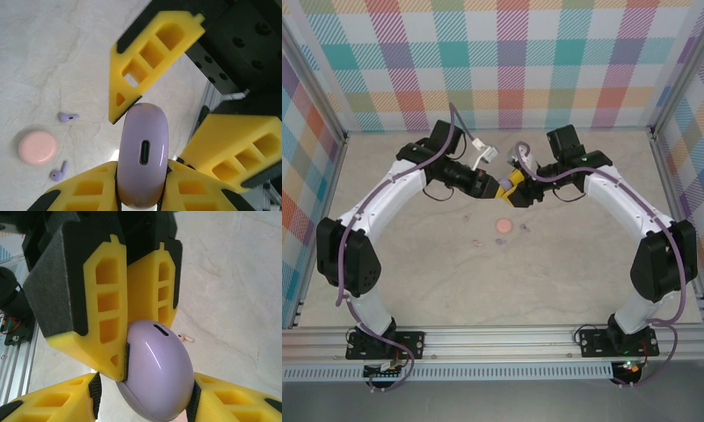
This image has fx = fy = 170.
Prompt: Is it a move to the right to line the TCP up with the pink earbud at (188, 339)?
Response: Yes.

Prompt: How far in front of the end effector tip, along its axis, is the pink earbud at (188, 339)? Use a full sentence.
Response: Along the gripper's pointing direction, the pink earbud at (188, 339) lies ahead of the fingertips by 21.4 cm.

